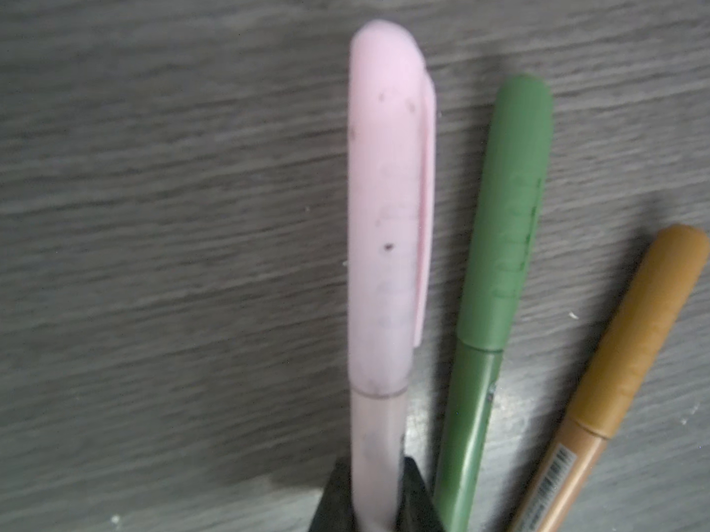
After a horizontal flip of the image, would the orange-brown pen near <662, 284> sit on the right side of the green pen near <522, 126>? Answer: no
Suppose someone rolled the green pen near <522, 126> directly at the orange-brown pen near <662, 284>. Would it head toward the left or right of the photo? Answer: right
